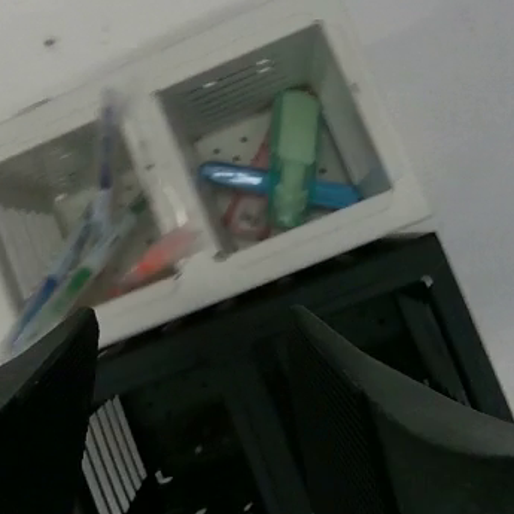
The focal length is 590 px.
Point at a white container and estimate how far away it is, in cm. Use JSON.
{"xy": [21, 181], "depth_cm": 28.4}
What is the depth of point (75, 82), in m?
0.388
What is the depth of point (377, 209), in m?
0.232
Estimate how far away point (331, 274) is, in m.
0.235
